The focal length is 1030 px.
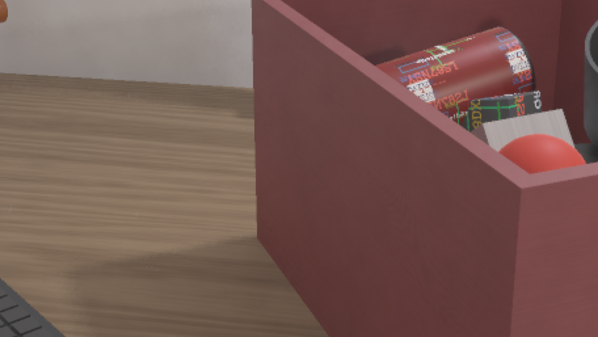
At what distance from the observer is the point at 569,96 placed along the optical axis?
0.923 meters

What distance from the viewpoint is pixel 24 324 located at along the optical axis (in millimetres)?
752

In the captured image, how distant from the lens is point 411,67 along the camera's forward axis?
713 millimetres

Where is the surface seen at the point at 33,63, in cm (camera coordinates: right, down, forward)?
(-33.6, -13.3, 131.5)

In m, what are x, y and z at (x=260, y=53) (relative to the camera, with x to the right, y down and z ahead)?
(-0.031, -0.092, 0.817)

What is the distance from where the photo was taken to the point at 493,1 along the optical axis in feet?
2.903

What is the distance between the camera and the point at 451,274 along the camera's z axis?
21.86 inches

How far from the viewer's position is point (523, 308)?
0.501 meters

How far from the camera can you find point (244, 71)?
1.262 meters

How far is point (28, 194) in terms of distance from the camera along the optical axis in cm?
99.1

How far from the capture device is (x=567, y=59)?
3.009ft
